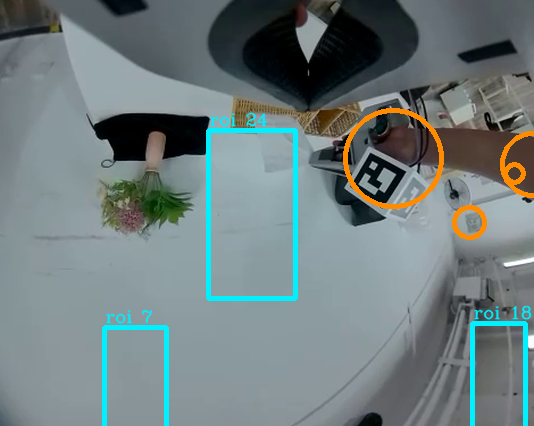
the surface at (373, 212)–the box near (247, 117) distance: 101.3 centimeters
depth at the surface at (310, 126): 41.8 centimeters
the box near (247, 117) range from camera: 33.0 centimeters
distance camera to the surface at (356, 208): 94.4 centimeters
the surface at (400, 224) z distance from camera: 133.6 centimeters
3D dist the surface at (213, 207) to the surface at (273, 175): 31.4 centimeters
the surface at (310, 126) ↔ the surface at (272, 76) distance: 40.2 centimeters
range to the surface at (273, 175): 79.1 centimeters
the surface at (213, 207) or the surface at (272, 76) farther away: the surface at (213, 207)
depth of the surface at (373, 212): 98.9 centimeters
